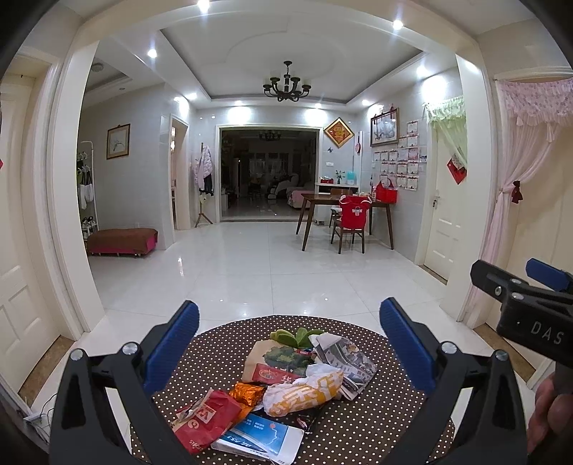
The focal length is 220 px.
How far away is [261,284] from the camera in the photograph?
2076 mm

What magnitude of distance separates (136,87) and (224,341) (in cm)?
359.9

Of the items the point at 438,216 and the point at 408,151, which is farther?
the point at 408,151

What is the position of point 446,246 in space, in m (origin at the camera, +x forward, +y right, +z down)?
(2.104, 1.849, 0.089)

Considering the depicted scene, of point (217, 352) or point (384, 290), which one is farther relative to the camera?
point (384, 290)

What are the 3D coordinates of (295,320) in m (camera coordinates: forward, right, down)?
(0.510, 0.018, 0.198)

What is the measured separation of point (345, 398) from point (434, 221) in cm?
268.9

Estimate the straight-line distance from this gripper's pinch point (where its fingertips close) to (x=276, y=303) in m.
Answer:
1.712

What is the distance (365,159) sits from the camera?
3.919 meters

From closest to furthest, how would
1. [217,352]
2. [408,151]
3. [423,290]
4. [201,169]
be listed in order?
[217,352]
[423,290]
[408,151]
[201,169]

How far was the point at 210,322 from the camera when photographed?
4.839ft

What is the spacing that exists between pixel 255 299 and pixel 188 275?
85.1cm

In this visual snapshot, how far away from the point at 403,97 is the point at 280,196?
13.209 feet

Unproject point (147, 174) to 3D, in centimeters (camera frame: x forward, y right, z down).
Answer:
(255.3, -197.9, -90.9)

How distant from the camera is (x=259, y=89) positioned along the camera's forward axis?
3.317 m

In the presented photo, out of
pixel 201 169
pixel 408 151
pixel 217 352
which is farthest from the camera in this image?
pixel 201 169

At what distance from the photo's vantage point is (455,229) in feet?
6.369

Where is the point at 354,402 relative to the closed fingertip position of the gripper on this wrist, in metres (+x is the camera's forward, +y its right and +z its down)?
(0.155, 0.113, 0.243)

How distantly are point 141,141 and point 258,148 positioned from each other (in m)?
3.244

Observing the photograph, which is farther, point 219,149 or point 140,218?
point 219,149

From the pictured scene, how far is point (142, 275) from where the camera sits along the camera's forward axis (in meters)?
2.037

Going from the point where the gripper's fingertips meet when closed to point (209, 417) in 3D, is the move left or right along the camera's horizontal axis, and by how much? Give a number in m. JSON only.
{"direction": "left", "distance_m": 0.106}

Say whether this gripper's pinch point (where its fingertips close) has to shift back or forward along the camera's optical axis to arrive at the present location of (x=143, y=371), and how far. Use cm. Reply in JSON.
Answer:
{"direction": "back", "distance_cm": 6.7}

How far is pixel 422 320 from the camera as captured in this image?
146.9cm

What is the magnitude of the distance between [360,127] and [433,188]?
7.796 feet

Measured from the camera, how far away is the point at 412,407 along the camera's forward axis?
24.9 centimetres

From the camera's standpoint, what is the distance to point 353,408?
0.274 metres
